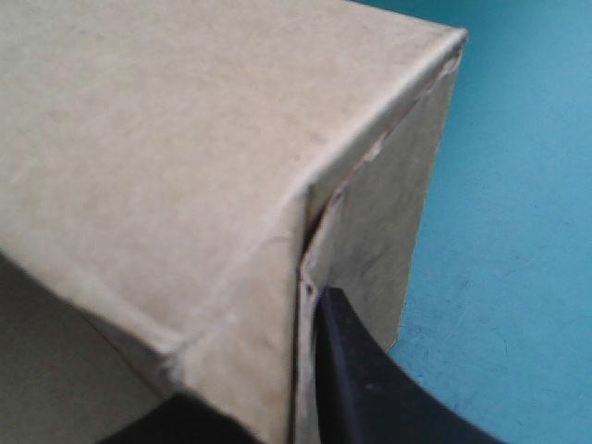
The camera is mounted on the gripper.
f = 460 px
The distance from the camera to pixel (291, 333) is 9.4 cm.
Checking pixel (388, 61) against pixel (243, 188), the farther from the camera turns out to be pixel (388, 61).
Of pixel (540, 421) and pixel (572, 277), the one sitting further away is pixel (572, 277).
